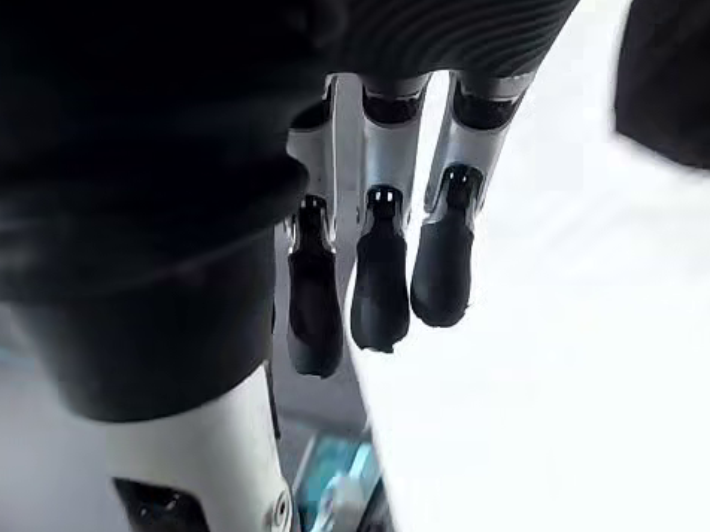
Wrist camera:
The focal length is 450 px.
Query: From the camera's point of view, which is nearer: the surface at (648, 212) or the surface at (661, 142)?
Result: surface at (661, 142)
Query: the depth at the surface at (688, 131) (meters)?
Result: 0.225
Query: The surface at (660, 246) is how far from the camera (meters)?
Result: 0.342
Query: For my depth test, please say which of the surface at (552, 160) and the surface at (381, 336) is the farther object.
Result: surface at (552, 160)
